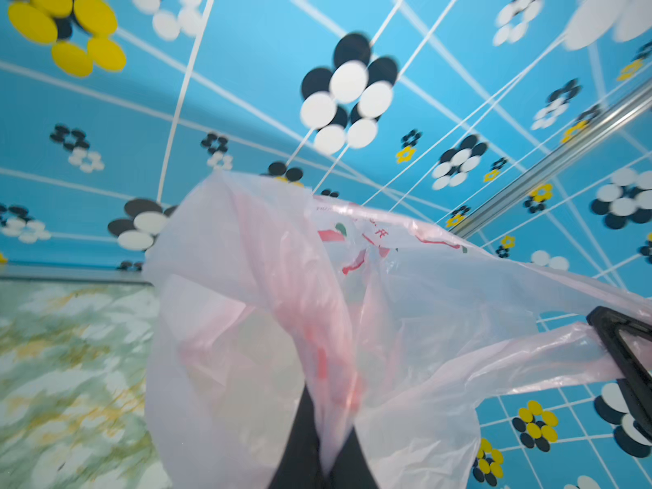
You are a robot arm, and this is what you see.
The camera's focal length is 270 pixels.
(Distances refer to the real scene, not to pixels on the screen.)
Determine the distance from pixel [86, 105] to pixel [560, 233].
From pixel [86, 105] to pixel [560, 233] it is 90.0 cm.
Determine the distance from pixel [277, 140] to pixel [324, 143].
From pixel [277, 140] to pixel [324, 143] it is 8.0 cm.
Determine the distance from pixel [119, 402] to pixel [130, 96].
From pixel [119, 402] to pixel [130, 96] it is 42.6 cm.
